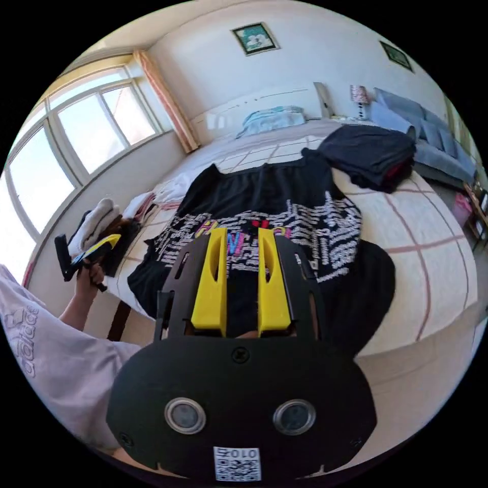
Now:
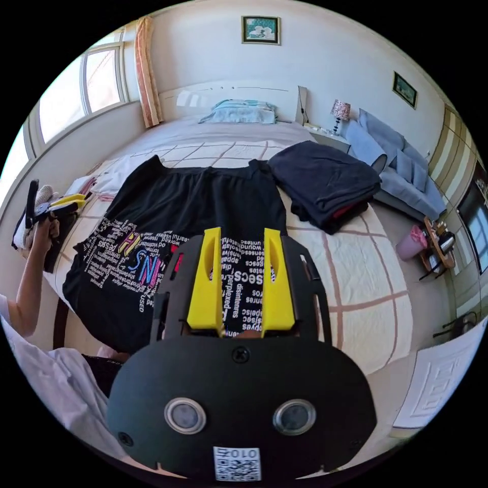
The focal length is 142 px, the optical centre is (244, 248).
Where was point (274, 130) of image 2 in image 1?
[308, 128]
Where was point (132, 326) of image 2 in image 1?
hidden
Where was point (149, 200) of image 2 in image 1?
[218, 196]
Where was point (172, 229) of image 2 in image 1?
[249, 209]
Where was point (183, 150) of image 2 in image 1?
[233, 160]
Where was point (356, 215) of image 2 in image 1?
[405, 178]
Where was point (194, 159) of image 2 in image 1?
[248, 163]
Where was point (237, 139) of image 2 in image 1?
[279, 142]
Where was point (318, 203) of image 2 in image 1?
[373, 166]
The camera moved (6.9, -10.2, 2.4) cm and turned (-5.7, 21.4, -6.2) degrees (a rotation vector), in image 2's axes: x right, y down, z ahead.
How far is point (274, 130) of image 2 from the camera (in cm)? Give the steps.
Match in image 1: (308, 128)
Lens distortion: too large to triangulate
Estimated depth ≈ 94.5 cm
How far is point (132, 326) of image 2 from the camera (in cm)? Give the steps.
Match in image 1: hidden, so can't triangulate
Estimated depth ≈ 21.6 cm
